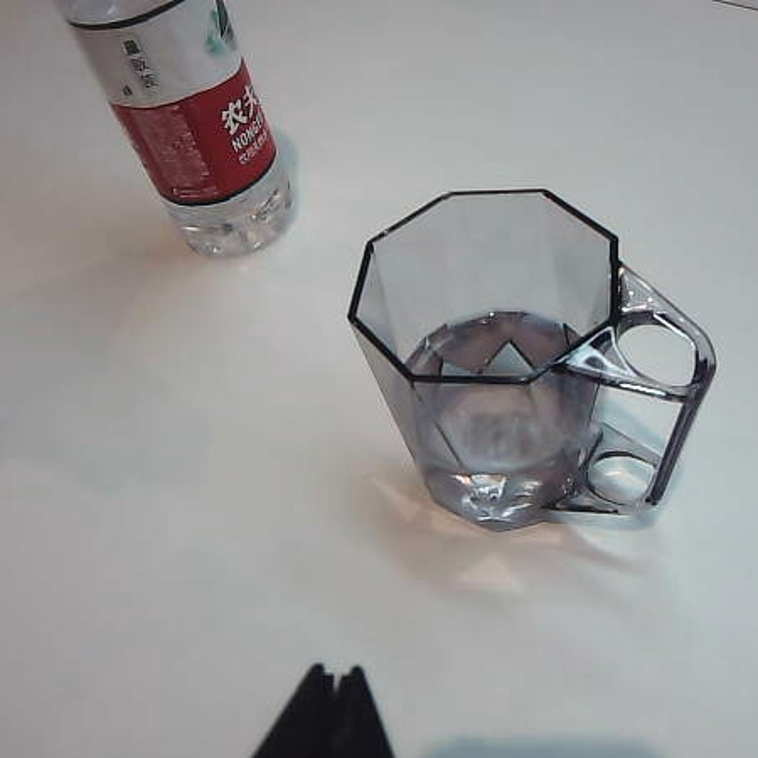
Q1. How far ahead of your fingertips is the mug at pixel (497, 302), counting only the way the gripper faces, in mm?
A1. 191 mm.

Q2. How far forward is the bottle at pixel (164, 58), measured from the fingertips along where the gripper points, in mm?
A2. 269 mm.

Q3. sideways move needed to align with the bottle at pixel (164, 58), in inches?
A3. 3.8 in to the left.

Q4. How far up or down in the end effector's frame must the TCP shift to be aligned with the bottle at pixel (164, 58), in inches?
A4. 1.5 in up.

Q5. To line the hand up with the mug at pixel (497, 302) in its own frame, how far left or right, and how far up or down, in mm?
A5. 36 mm to the right and 31 mm down.

